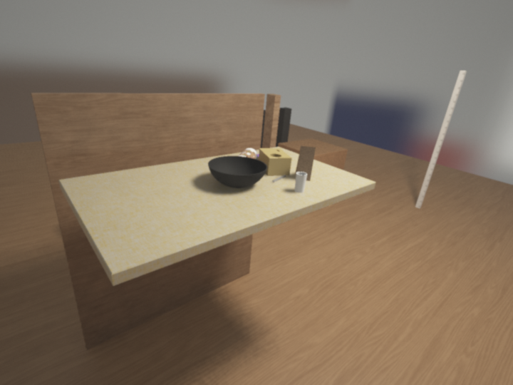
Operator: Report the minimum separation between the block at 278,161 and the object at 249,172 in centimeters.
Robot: 4.3
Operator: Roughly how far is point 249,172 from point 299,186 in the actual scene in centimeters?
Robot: 19.5
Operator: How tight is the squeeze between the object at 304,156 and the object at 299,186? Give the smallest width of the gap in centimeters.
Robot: 8.8
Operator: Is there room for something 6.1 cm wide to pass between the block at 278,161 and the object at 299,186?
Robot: yes
